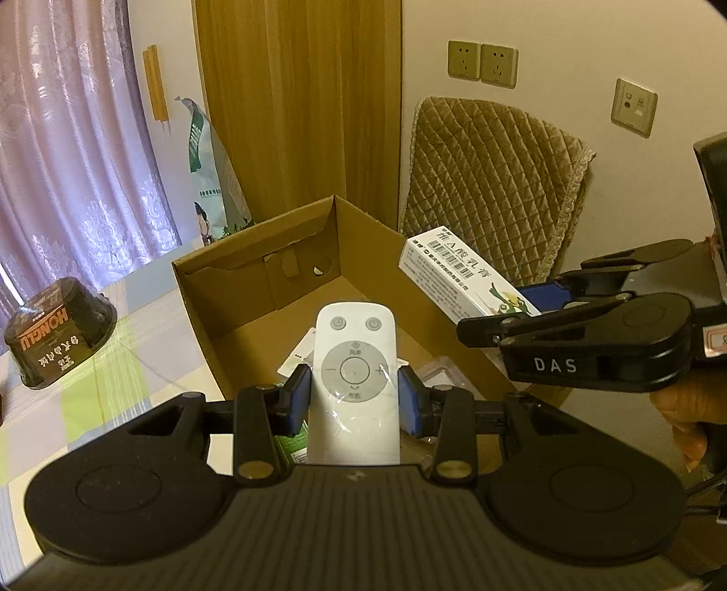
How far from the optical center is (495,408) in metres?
0.09

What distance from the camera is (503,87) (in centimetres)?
56.1

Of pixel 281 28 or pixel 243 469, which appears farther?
pixel 281 28

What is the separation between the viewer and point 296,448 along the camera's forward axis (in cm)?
24.3

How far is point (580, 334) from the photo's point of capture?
109mm

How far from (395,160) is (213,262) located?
67.3cm

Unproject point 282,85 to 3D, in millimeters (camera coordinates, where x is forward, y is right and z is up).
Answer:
(548, -139, 388)

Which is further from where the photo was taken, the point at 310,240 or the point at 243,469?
the point at 310,240

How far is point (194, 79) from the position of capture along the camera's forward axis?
0.47 m

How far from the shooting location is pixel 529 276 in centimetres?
63.7

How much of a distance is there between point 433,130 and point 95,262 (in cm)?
135.3

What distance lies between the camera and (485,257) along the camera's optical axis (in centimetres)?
70.9

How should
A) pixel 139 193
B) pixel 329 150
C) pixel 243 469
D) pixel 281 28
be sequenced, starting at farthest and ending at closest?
pixel 139 193
pixel 329 150
pixel 281 28
pixel 243 469

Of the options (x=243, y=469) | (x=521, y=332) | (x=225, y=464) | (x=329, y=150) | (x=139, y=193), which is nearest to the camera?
(x=243, y=469)

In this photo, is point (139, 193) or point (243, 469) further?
point (139, 193)

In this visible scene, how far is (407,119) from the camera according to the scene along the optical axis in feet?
2.60

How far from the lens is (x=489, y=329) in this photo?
17.4cm

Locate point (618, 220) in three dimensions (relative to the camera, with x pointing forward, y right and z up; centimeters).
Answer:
(51.0, 51.6, 13.9)

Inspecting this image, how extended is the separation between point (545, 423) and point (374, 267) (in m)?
0.33

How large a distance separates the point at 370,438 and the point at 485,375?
0.683 ft

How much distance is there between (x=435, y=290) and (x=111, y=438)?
0.20 m

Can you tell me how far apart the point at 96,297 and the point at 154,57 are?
623 mm

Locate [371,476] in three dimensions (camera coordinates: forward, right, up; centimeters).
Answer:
(5.9, 0.3, -3.6)
